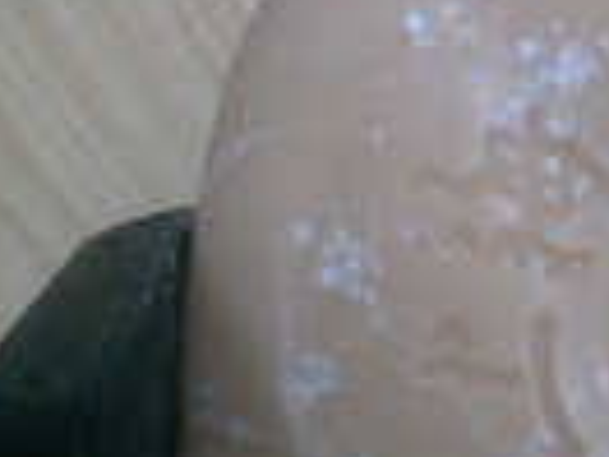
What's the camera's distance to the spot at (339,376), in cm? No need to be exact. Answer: 7 cm
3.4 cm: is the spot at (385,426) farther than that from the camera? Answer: yes
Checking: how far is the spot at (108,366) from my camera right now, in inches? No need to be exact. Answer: 3 in
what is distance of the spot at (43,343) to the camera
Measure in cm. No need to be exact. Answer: 7 cm
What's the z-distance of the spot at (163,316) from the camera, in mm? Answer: 82 mm
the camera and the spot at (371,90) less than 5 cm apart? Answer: no
